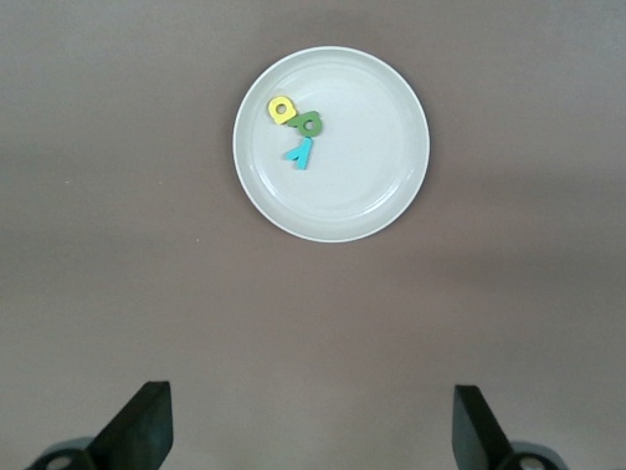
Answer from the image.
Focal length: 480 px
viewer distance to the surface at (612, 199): 20 in.
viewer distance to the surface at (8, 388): 25 in.
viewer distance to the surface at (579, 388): 23 in.
